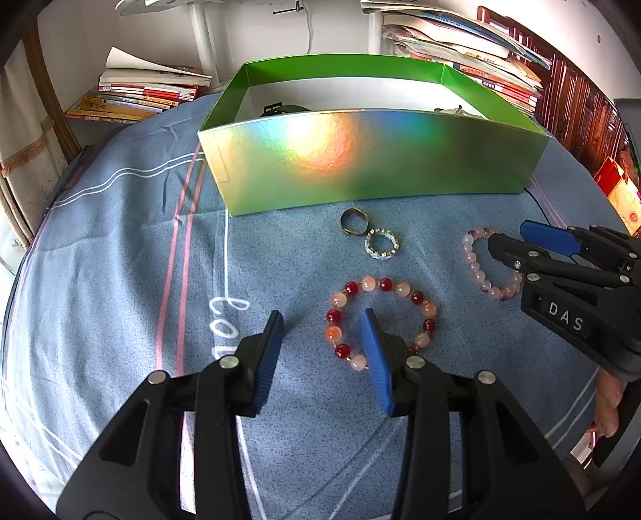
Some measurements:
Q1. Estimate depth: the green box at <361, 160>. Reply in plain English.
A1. Estimated at 5.7 in.

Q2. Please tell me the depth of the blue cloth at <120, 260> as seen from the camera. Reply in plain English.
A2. Around 5.9 in.

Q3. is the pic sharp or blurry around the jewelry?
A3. Mostly sharp

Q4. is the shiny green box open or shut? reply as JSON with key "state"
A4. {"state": "open"}

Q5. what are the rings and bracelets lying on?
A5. They're on a blue cloth with white and pink lines.

